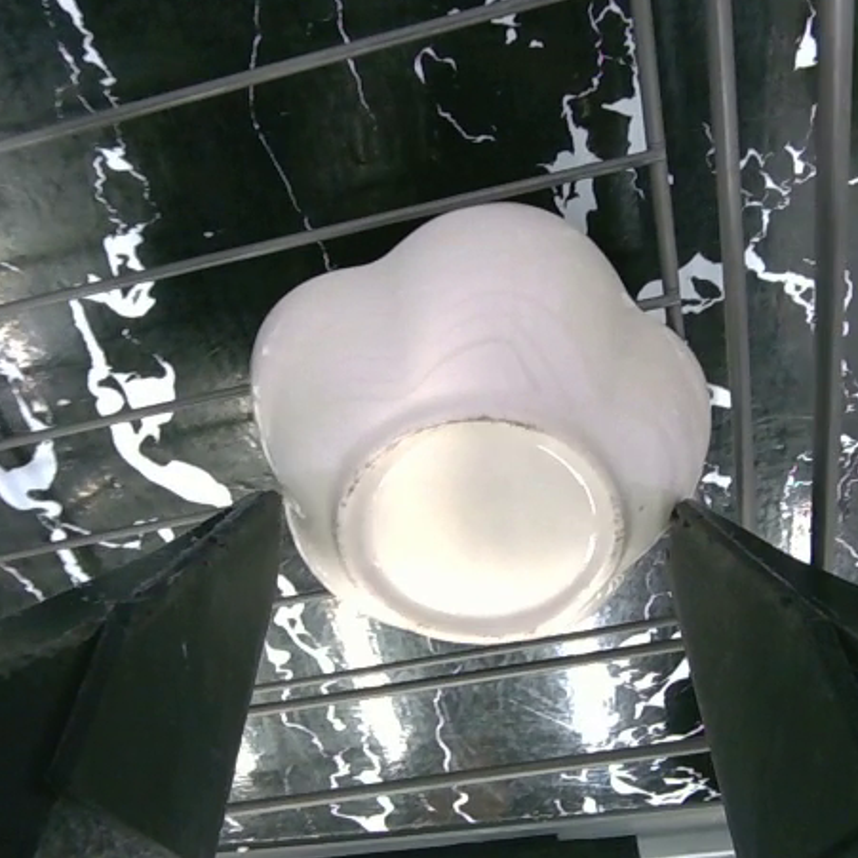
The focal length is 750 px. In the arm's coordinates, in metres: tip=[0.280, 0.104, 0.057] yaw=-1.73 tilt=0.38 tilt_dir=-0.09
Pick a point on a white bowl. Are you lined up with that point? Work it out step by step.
White bowl: pixel (476, 451)
Spot straight below the gripper: (466, 518)
Offset right in the picture ~ 0.002 m
Offset up in the picture ~ 0.025 m
Picture right, in the arm's axes = (cos(yaw), sin(yaw)) = (cos(-1.73), sin(-1.73)) = (-0.159, -0.987)
Picture up, in the arm's axes = (-sin(yaw), cos(yaw)) = (0.987, -0.159)
Move = offset right * picture right + offset up * picture up = 0.002 * (-0.159, -0.987) + 0.025 * (0.987, -0.159) = (0.024, -0.006) m
Goal = tip + move = (0.280, 0.104) + (0.024, -0.006) = (0.304, 0.098) m
Distance to move = sqrt(0.024**2 + (-0.006)**2) = 0.025 m
Lined up (within 0.02 m)? 0.025 >= 0.02, so no
